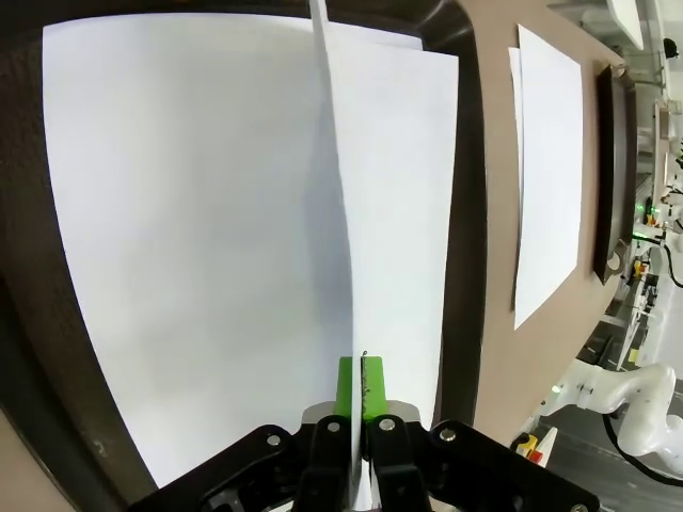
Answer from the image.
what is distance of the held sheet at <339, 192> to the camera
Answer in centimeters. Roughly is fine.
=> 20
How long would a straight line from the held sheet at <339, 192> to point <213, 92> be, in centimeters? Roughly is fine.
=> 8
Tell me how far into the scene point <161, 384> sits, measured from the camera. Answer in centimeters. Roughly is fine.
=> 16
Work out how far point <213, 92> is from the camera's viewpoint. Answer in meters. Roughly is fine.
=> 0.14
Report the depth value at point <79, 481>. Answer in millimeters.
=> 125
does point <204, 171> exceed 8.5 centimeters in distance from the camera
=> yep
